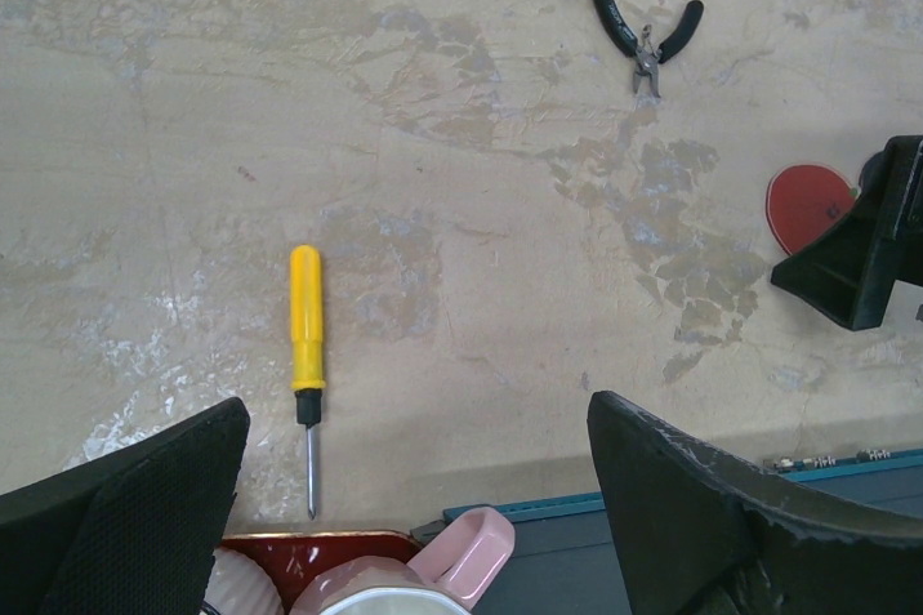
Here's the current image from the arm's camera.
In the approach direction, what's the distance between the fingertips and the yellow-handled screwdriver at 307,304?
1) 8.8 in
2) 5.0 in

2

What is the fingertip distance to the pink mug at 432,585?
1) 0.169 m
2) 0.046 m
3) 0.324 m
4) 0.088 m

4

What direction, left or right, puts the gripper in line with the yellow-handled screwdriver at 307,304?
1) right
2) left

2

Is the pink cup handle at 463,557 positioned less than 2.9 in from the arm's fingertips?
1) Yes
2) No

2

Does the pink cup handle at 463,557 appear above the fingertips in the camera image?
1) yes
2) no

2

